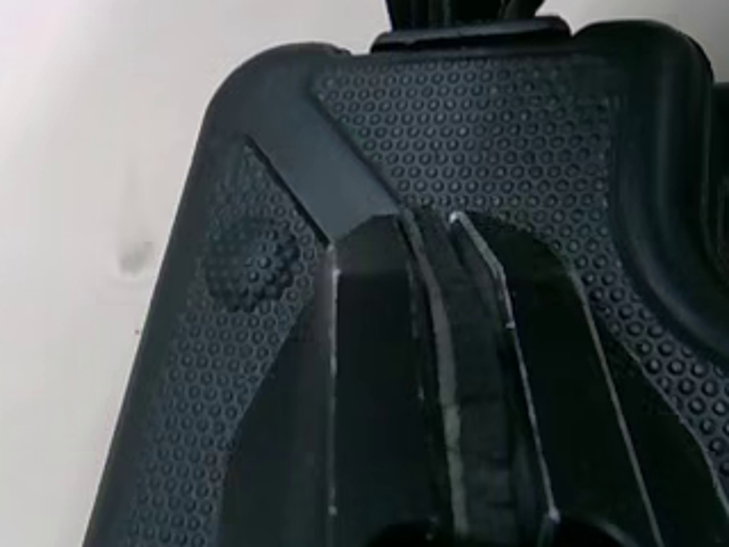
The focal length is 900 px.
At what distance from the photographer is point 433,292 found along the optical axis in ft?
0.25

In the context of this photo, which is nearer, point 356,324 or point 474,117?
point 356,324

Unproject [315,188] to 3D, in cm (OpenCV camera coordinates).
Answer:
(-0.6, -1.0, 10.7)

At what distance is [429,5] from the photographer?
112mm

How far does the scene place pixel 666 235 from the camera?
8.7cm

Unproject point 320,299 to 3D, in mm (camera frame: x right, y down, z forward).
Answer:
(-4, 2, 75)

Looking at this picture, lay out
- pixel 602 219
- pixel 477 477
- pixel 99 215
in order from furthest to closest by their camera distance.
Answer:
pixel 99 215 > pixel 602 219 > pixel 477 477

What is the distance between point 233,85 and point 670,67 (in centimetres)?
5.6

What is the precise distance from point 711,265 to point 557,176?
0.060 ft

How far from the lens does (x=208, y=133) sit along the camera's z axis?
0.388 ft

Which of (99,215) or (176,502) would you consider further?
(99,215)

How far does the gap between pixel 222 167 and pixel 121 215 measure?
108 millimetres

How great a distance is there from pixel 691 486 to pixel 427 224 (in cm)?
4.0

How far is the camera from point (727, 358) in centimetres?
7.8

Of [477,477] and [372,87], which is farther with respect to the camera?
[372,87]

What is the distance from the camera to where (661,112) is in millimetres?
93

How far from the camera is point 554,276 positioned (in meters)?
0.08

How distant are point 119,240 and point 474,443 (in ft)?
0.54

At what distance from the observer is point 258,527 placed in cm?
5.7

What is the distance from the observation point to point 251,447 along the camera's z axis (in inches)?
2.51

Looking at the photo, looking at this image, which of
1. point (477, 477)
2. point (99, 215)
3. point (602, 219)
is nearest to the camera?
point (477, 477)

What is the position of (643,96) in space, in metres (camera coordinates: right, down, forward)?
(0.030, -0.019, 0.095)
